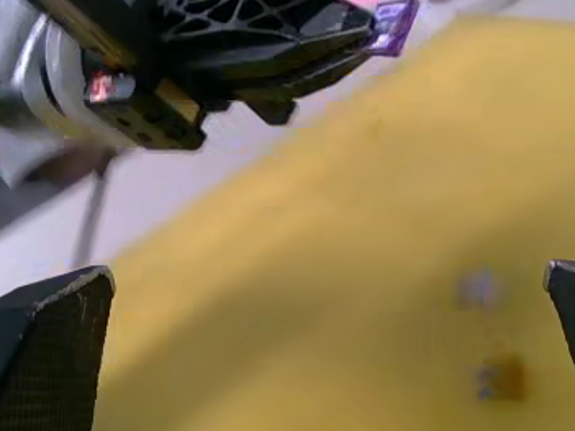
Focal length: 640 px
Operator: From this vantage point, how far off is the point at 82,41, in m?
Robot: 0.213
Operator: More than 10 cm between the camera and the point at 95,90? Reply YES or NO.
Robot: YES
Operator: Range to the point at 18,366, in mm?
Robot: 66
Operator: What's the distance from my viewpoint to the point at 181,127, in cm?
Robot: 23.6
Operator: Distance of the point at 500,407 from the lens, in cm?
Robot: 23.9
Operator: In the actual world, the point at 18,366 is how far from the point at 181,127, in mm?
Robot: 176
